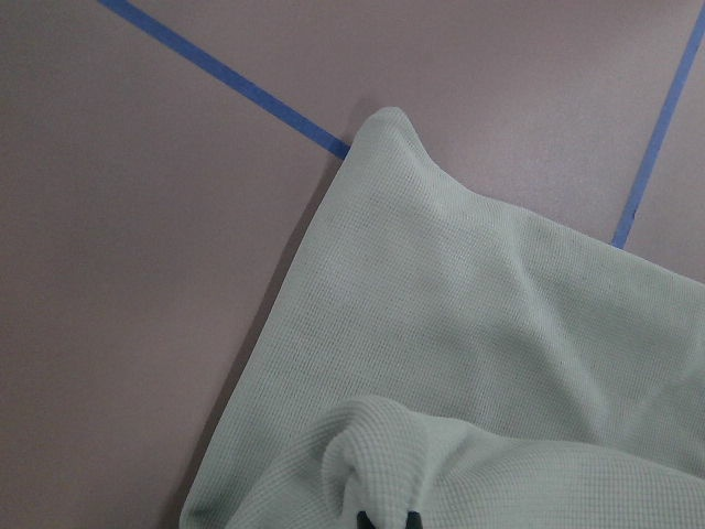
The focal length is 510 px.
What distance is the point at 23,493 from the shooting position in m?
0.24

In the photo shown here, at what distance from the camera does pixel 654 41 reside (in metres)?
0.39

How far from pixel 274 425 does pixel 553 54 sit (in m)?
0.31

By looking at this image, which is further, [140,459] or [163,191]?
[163,191]

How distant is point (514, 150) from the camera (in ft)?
1.12

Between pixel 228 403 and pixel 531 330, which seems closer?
pixel 228 403

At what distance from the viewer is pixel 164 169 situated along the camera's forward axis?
0.922ft

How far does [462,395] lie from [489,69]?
0.22 m

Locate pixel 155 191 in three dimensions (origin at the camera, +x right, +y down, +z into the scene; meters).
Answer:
(-0.107, -0.041, 0.277)

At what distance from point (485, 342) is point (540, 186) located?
114mm

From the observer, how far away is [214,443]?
0.26 meters

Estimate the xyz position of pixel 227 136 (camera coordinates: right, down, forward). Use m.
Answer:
(-0.072, -0.075, 0.292)

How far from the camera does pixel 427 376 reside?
0.968 feet

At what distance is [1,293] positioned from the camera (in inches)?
9.95

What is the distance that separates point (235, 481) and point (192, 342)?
0.07 meters

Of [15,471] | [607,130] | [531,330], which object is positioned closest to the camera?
[15,471]

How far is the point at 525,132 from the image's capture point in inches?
13.63

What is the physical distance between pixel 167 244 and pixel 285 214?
0.215 feet

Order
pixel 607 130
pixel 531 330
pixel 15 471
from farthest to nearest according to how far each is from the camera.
pixel 607 130, pixel 531 330, pixel 15 471

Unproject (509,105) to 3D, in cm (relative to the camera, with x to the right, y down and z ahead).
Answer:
(10.6, -11.0, 34.7)

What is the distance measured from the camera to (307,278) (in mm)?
285

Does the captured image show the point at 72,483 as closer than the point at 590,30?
Yes

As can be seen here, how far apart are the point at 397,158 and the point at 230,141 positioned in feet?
0.33
